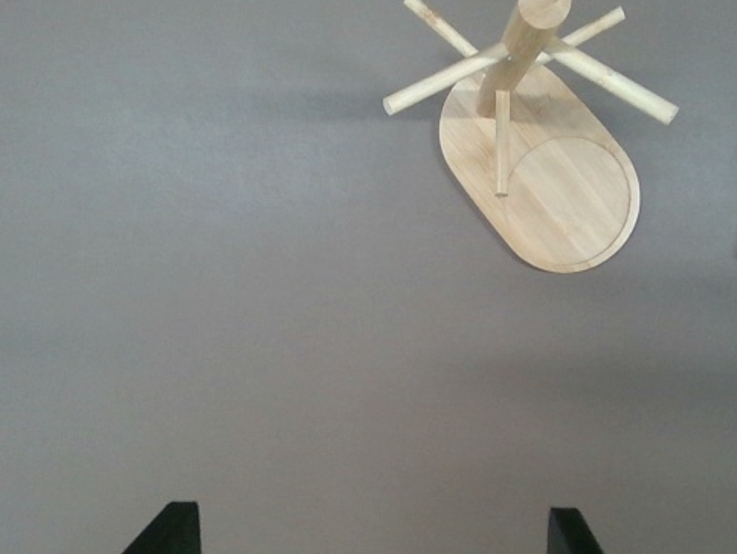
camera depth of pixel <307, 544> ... 24.6 inches
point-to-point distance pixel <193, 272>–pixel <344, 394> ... 7.6 inches
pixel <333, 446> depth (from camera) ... 24.0 inches
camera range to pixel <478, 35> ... 21.7 inches
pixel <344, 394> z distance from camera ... 23.7 inches
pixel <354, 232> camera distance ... 22.9 inches
